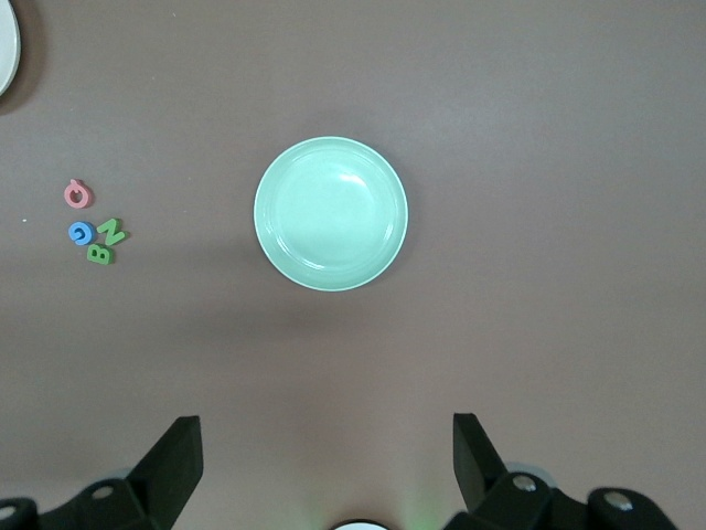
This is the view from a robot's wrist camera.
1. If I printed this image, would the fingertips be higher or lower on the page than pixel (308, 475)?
Higher.
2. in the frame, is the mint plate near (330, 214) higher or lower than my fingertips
Higher.
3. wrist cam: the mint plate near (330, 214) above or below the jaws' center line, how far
Up: 8.1 cm.
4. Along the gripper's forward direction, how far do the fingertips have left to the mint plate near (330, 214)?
Approximately 41.9 cm.
